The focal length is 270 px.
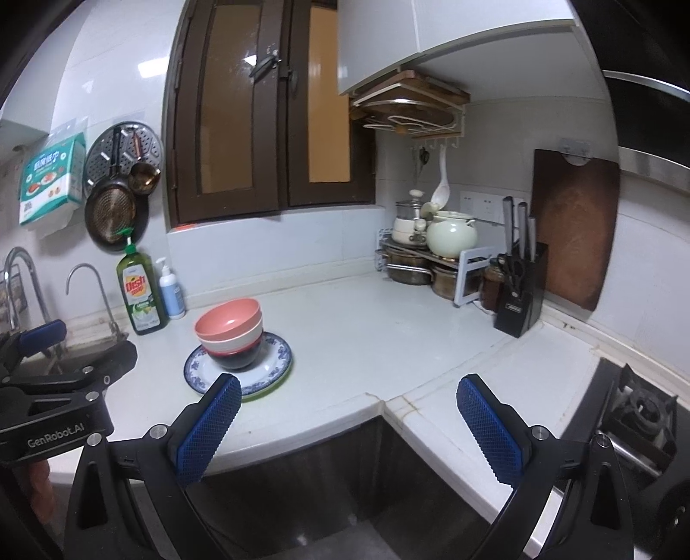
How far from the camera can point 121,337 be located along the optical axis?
56.0 centimetres

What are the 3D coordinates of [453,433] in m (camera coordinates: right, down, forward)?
(0.156, 0.206, 0.337)

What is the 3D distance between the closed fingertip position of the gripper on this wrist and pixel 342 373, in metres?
0.368

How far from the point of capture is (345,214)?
2.965 feet

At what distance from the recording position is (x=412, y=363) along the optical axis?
1.656ft

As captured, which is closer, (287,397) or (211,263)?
(287,397)

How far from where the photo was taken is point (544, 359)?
47.1 cm

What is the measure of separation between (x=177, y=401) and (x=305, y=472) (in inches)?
10.56

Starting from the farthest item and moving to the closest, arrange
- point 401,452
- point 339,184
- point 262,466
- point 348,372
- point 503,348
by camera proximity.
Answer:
point 339,184 > point 503,348 > point 348,372 > point 401,452 > point 262,466

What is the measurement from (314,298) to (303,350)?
0.270m

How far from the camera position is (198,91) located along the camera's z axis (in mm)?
546

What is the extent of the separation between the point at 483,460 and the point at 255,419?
34.5 centimetres

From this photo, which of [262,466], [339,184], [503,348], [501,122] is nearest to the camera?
[262,466]

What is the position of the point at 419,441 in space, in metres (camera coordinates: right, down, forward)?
(0.103, 0.211, 0.335)

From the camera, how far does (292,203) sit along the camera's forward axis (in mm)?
860

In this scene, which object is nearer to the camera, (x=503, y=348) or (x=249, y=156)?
(x=503, y=348)

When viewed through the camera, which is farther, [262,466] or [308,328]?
[308,328]

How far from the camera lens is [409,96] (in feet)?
1.783

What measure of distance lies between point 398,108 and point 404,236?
16.60 inches

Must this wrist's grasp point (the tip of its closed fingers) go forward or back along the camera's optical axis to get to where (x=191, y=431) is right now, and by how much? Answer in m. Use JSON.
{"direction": "back", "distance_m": 0.062}

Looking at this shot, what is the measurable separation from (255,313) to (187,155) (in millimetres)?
599

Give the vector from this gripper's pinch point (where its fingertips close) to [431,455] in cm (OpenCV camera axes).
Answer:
(11.6, 19.2, 18.7)

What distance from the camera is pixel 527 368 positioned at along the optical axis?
452 mm

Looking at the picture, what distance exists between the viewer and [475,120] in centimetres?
66.7

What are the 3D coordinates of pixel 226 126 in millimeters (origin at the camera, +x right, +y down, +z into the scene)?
(-374, -516, 629)

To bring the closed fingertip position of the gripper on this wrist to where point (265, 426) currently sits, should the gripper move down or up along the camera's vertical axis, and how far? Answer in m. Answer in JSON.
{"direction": "down", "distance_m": 0.164}

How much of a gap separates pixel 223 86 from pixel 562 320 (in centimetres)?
122.3
